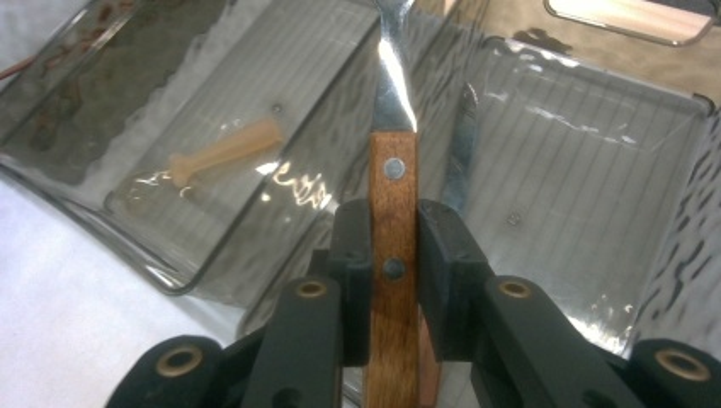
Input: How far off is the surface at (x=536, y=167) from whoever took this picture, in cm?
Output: around 23.0 cm
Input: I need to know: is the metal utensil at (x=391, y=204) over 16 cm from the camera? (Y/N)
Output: N
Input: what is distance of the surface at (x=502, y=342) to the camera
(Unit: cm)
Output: around 6.0 cm
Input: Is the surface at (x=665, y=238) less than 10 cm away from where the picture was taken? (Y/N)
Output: N
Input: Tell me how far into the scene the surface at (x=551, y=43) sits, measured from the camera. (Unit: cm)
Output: around 25.4 cm
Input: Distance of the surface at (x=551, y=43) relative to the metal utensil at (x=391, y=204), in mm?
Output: around 237 mm
